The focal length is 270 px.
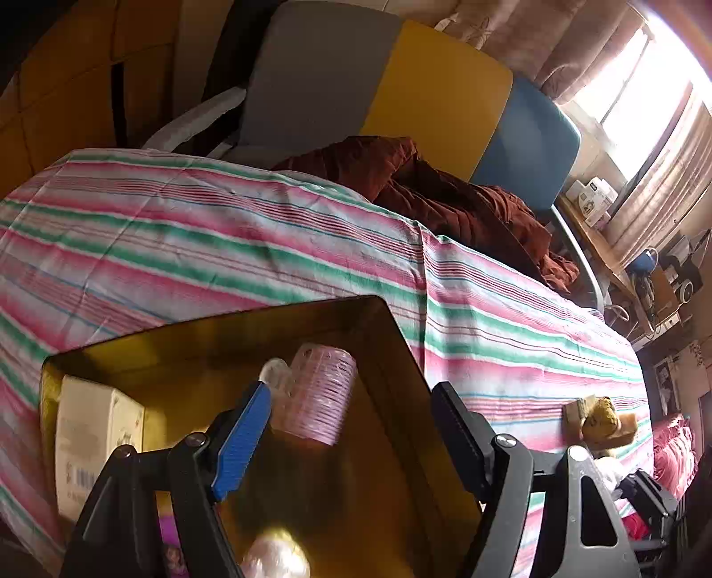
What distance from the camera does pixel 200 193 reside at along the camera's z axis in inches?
10.95

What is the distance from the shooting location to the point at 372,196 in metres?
0.418

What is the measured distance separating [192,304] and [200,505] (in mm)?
200

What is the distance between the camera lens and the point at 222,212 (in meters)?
0.271

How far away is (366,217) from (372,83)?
1.858 ft

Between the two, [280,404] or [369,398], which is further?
[369,398]

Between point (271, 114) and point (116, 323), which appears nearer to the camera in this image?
point (116, 323)

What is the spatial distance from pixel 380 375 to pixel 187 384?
15.1 cm

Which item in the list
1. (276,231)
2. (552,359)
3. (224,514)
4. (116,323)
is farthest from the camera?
(552,359)

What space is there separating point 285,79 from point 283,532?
928mm

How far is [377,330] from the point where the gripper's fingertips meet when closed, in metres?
0.079

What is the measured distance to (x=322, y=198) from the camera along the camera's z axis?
0.326 metres

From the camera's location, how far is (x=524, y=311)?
0.342 metres

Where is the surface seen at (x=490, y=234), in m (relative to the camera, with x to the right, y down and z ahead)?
(0.259, -0.139, 0.446)

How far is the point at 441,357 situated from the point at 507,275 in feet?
0.701

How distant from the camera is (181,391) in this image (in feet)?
0.559

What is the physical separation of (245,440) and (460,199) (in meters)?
0.502

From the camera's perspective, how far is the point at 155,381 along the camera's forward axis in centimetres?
16.6

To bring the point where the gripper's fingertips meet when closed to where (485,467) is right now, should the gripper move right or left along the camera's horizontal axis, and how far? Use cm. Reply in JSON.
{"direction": "right", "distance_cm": 3.8}

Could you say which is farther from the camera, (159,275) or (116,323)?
(159,275)

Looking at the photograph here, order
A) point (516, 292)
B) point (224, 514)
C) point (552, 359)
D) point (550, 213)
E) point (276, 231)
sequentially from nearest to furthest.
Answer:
point (224, 514) → point (276, 231) → point (552, 359) → point (516, 292) → point (550, 213)

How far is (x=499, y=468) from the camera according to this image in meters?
0.059

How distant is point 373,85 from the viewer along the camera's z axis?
0.572 metres

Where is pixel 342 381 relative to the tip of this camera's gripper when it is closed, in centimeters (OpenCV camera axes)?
(-0.5, 1.3, 4.9)

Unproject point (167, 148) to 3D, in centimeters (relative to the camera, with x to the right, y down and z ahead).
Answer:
(-34.6, -30.8, 36.9)

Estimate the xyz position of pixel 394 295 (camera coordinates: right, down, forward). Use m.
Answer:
(0.045, -0.015, 0.274)

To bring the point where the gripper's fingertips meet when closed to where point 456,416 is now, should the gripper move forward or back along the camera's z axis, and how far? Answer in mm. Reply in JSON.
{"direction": "back", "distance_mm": 46}
